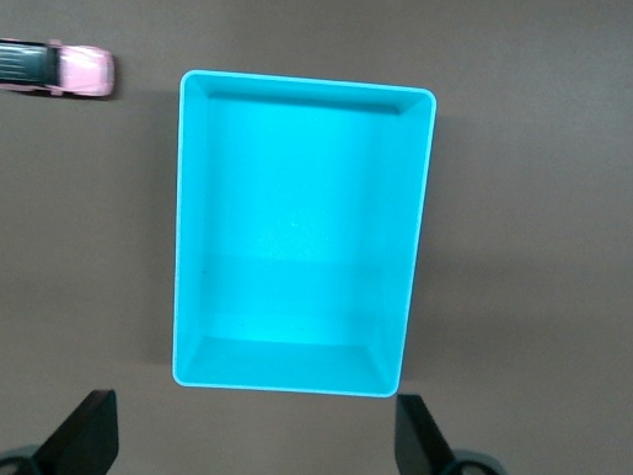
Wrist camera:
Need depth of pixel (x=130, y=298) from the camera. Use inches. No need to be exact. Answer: 23 inches
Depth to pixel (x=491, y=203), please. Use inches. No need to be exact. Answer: 23 inches
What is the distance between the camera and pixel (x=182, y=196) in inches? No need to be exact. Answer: 18 inches
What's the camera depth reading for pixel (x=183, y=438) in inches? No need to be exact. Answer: 24 inches
